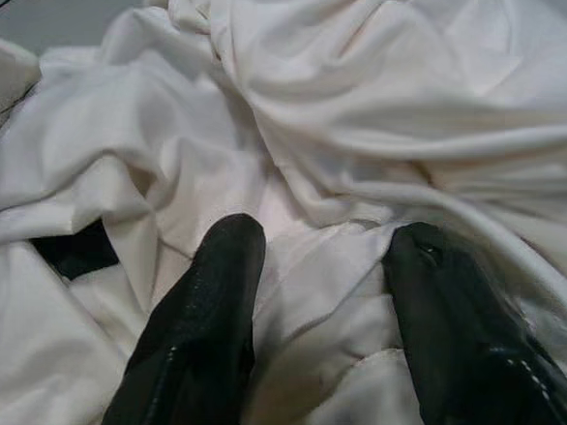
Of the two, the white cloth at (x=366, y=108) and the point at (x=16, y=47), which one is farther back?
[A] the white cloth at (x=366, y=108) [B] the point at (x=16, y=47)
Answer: [B]
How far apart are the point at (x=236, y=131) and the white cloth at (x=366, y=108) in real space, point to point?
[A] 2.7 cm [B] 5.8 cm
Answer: [B]
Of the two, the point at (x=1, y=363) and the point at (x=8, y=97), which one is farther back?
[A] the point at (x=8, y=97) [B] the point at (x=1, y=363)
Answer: [A]
